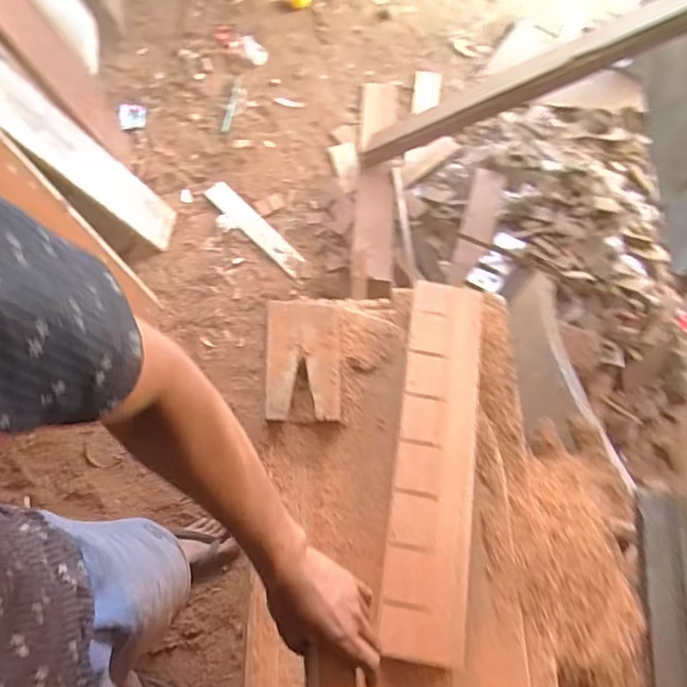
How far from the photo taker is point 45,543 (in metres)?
0.437

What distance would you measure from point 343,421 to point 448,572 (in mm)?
265

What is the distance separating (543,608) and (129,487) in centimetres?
102.7

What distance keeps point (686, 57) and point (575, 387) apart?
98.3cm

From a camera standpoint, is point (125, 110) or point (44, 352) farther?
point (125, 110)

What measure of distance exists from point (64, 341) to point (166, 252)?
1.508 meters

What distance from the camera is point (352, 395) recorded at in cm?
88.8

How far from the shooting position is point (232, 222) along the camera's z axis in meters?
1.730

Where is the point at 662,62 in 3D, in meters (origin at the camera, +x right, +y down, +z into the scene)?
(0.923, -0.815, 1.709)

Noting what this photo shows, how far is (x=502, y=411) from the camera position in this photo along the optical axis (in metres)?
0.907

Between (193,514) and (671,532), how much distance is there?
3.375 ft

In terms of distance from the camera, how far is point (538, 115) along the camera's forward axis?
6.632 feet

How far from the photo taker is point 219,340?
1580 millimetres

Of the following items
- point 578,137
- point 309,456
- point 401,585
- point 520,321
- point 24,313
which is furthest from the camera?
point 578,137

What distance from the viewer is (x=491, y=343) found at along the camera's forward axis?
0.981 metres

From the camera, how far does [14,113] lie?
1250 millimetres

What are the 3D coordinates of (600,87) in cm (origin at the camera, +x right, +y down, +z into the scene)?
(95.2, -95.0, 216.7)

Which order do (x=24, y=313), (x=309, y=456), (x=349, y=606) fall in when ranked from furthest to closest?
(x=309, y=456), (x=349, y=606), (x=24, y=313)

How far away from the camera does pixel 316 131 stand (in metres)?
1.912

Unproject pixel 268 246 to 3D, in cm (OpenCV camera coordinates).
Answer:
(-23.5, -30.0, 170.2)

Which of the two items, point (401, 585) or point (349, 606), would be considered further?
point (401, 585)

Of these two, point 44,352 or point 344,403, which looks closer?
point 44,352

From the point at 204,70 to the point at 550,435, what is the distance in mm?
1754
